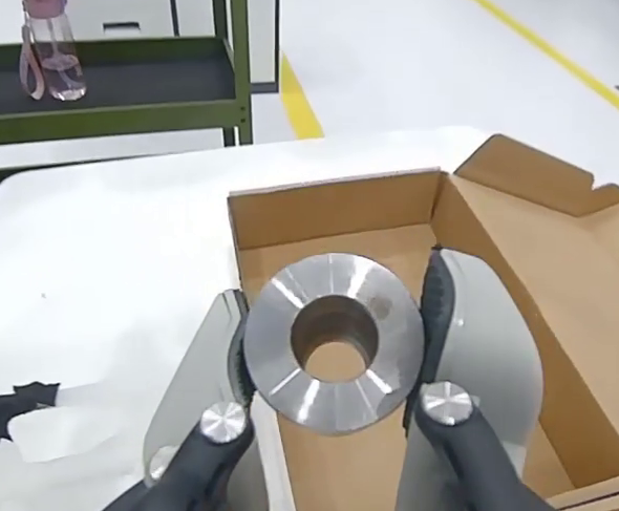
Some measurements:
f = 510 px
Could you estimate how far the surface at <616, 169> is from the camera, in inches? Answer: Its depth is about 68 inches.
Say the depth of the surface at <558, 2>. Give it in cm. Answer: Around 311 centimetres.
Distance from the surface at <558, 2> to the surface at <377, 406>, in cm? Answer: Best guess: 375 centimetres.
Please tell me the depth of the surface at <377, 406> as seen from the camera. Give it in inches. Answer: It's about 4 inches away.
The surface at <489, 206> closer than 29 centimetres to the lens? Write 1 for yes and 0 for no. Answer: 0
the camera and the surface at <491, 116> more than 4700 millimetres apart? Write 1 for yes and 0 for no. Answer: 0
